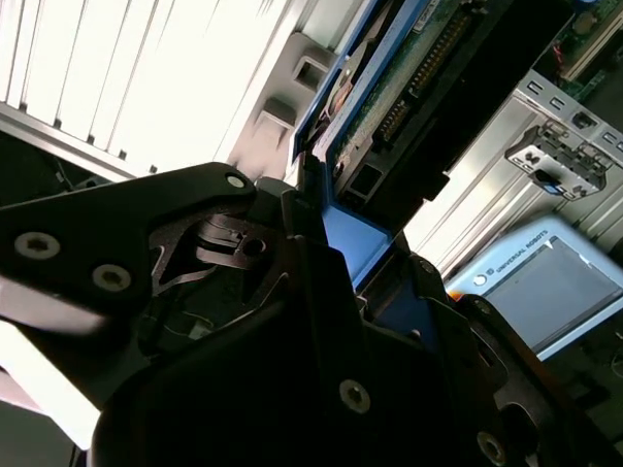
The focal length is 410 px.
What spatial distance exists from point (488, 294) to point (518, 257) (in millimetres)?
70

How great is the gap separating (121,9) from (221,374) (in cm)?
46.6

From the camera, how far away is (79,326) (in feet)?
0.21

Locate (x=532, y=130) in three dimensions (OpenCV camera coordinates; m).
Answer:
(0.192, -0.089, 0.350)

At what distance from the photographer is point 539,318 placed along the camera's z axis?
59.7cm

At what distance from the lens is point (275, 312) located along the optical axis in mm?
84

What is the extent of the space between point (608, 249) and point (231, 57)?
55.9 cm

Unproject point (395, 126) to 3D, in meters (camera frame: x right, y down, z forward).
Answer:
(0.026, -0.033, 0.126)

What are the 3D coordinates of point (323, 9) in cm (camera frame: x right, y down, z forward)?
(1.2, -22.8, 41.0)

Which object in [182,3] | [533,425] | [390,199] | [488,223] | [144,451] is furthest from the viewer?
[488,223]

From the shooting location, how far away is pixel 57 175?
4.653 feet

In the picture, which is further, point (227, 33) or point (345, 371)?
point (227, 33)

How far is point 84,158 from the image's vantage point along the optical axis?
501 millimetres

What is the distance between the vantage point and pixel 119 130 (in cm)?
48.2

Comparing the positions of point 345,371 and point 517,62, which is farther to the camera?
point 517,62

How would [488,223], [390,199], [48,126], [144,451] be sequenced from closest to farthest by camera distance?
[144,451] → [390,199] → [48,126] → [488,223]

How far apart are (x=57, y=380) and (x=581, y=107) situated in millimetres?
345

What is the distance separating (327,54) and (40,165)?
4.489ft

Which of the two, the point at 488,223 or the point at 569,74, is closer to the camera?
the point at 569,74

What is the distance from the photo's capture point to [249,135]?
47.9 cm

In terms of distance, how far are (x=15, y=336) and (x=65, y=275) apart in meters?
0.01

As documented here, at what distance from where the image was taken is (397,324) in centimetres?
11.4

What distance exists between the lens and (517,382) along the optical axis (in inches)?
4.08
